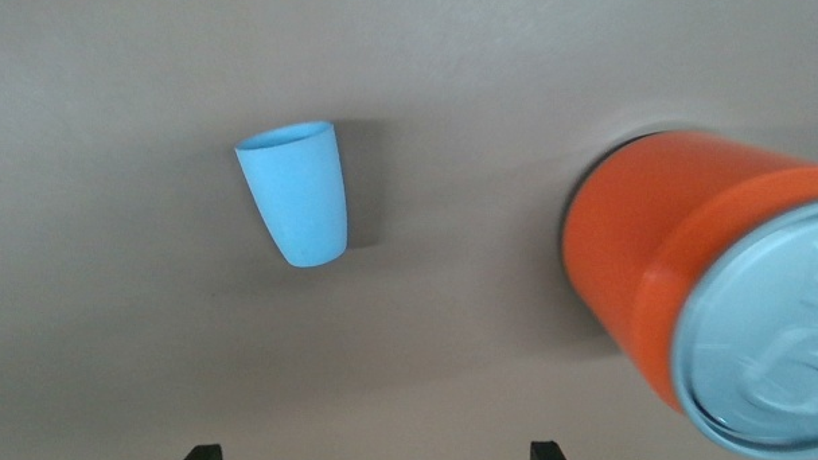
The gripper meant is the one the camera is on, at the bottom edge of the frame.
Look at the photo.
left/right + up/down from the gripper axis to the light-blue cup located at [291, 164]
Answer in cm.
left: 7.8cm / up: 10.6cm

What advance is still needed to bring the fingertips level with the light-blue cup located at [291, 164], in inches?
9.6in

